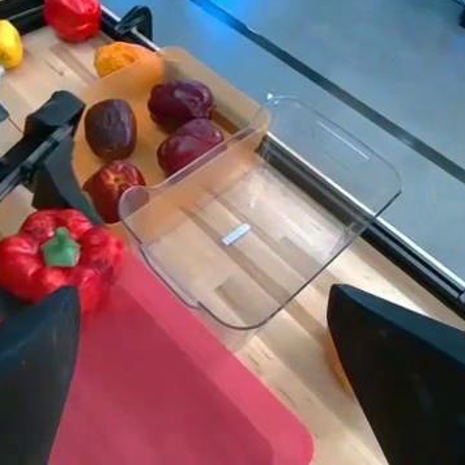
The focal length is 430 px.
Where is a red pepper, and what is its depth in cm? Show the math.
Position in the image: (64, 251)
Edges: (16, 234), (107, 291)
Size in the image = √((107 − 16)² + (291 − 234)²) = 107 px
True size ≈ 5.9 cm
Distance from the camera = focal length × true size ÷ size in the image = 430 × 5.9 ÷ 107 = 23.7 cm
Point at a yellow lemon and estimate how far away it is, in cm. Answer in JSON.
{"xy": [0, 34], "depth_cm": 59.6}
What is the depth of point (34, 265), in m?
0.226
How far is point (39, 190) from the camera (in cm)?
26.6
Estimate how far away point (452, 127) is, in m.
1.902
